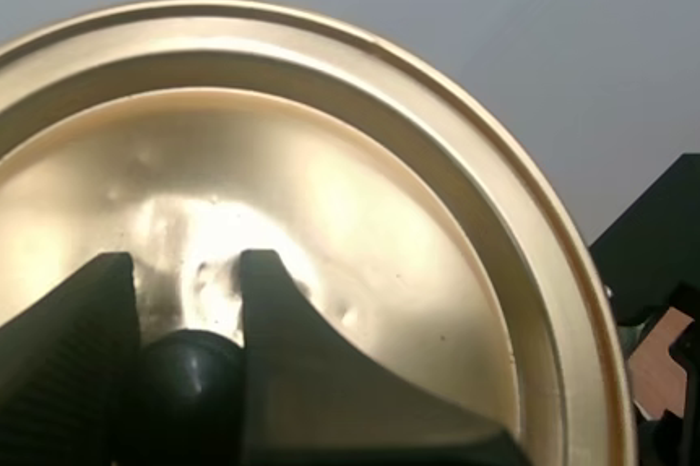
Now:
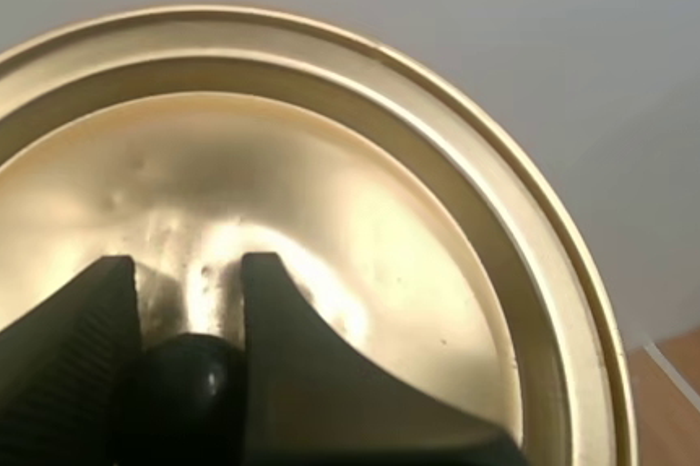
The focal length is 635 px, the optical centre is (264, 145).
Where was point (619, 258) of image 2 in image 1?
[614, 97]
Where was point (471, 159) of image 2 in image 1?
moved
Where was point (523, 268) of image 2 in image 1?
moved
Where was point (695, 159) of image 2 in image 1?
out of view
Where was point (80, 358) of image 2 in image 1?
on the gripper
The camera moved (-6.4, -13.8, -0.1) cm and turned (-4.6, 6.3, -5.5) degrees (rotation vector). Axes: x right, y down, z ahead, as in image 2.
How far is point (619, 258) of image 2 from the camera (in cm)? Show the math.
Match in image 1: (614, 97)
Lens distortion: small
Without the rotation = (614, 97) rotated by (4.6, -6.3, 5.5) degrees = (535, 78)
Shift in y = 78 - 258 = -180 px
Pixels from centre = 78 - 145 = -67 px
Depth = (focal length * move down - pixels from centre * move ahead) / shift = (635 * (-13.8) - (-67) * (-0.1)) / (-180) = (-8763 - 6.7) / (-180) = -8769.7 / (-180) = 48.7 cm
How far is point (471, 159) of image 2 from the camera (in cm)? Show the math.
Match in image 1: it moved, so can't triangulate
Depth by eye ≈ 14.2 cm
